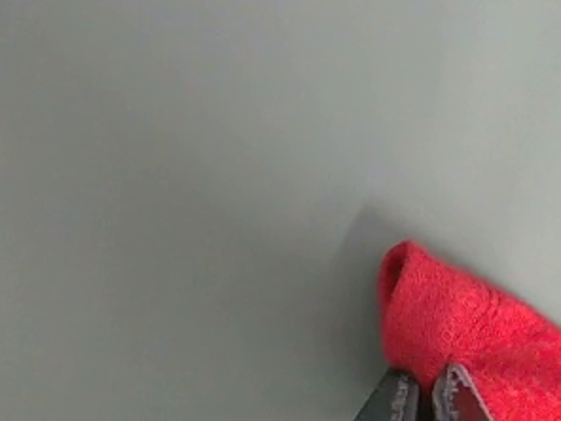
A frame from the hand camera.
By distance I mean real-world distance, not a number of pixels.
Distance (the point at (127, 355), the point at (510, 334))	75 millimetres
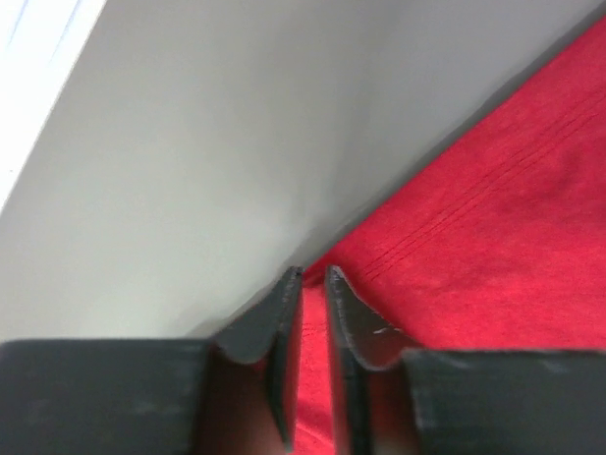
Distance (the point at (449, 212), the point at (143, 371))	138 millimetres
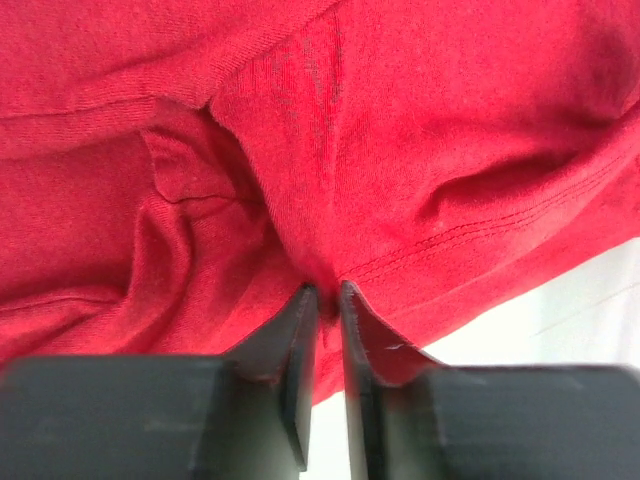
Distance (the point at (97, 86), the point at (555, 308))	269 millimetres
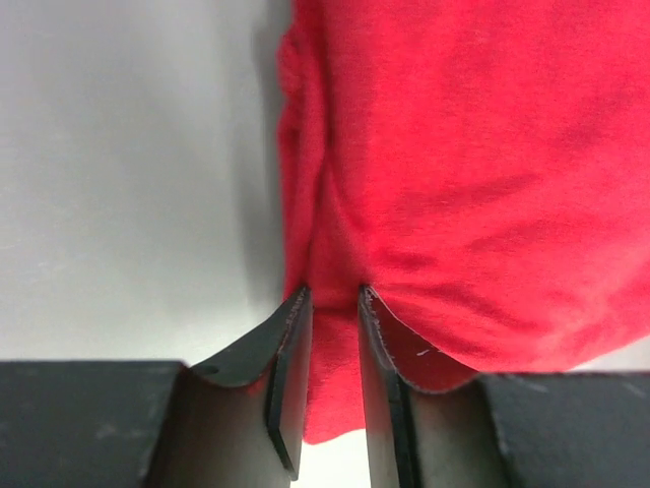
Distance (the point at (209, 132), the point at (68, 141))	36 millimetres
